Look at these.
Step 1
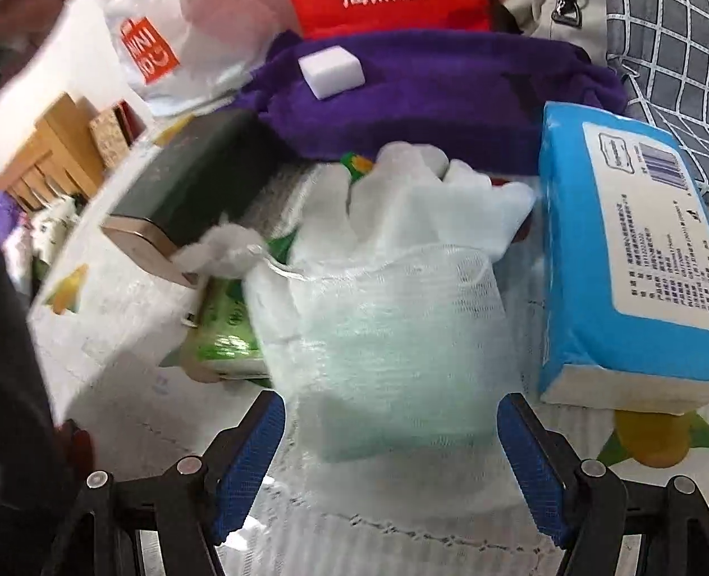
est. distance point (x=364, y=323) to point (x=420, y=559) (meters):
0.105
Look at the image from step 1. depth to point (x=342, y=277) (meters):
0.137
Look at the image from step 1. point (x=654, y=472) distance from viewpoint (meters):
0.096
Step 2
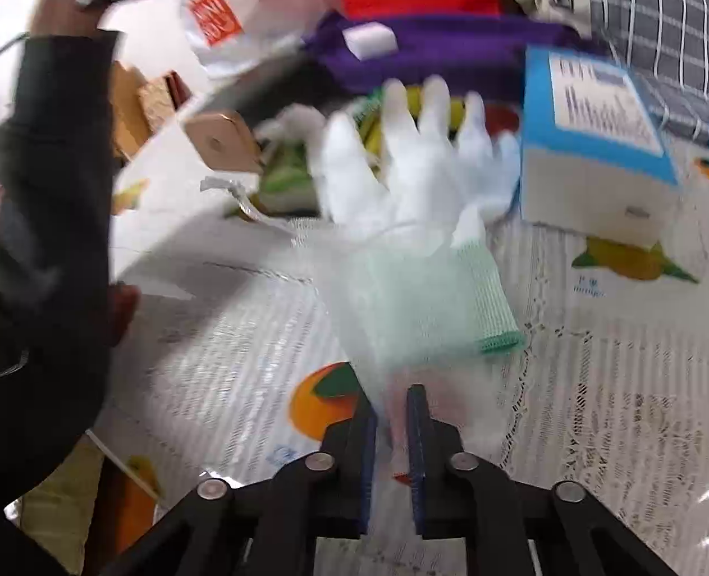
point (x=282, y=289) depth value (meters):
0.204
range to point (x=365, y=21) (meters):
0.402
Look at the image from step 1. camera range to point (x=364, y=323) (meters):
0.131
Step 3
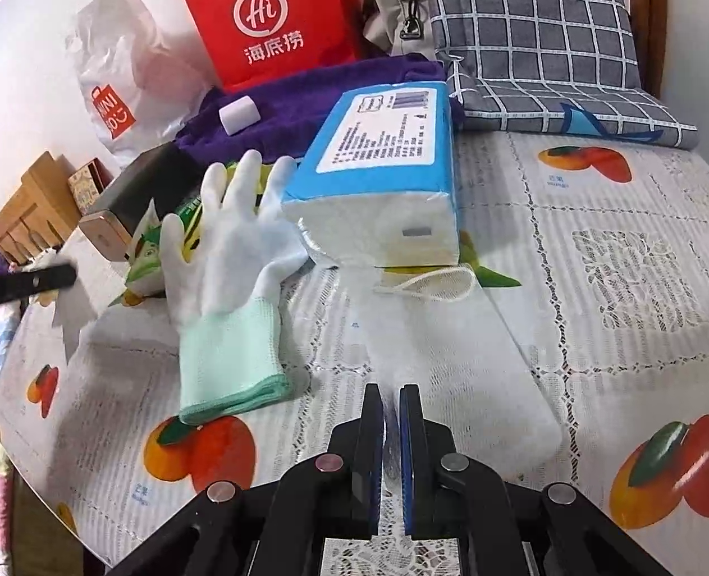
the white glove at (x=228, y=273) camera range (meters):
0.200
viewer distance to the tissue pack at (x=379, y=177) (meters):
0.166
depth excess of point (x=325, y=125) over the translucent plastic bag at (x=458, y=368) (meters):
0.071
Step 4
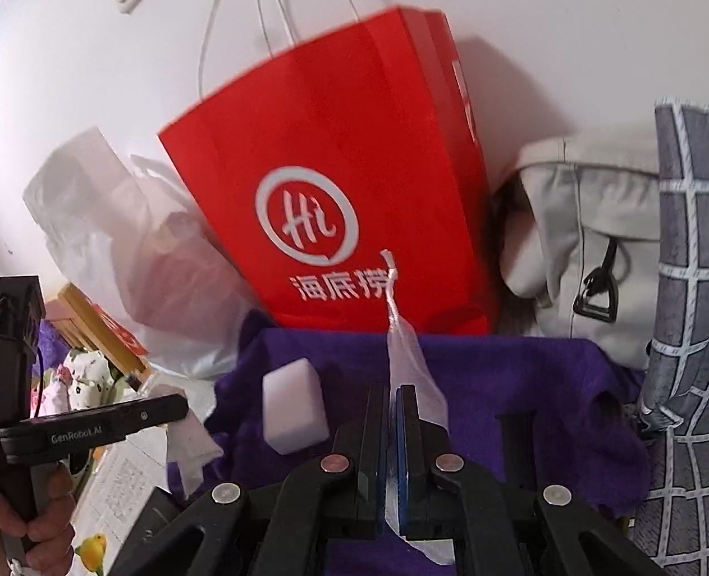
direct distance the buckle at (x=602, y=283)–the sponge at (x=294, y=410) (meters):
0.258
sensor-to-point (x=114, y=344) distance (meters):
0.793
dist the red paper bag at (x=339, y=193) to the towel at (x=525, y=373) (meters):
0.193
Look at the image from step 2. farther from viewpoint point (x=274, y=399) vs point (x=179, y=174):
point (x=179, y=174)
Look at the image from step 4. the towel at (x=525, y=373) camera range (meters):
0.240
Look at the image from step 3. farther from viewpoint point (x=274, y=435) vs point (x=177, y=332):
point (x=177, y=332)
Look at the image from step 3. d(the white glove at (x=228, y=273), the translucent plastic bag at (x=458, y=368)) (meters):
0.141
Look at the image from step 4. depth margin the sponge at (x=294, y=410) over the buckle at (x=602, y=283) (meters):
0.083
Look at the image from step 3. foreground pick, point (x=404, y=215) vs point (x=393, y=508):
point (x=393, y=508)
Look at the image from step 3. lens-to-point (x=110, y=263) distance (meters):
0.322
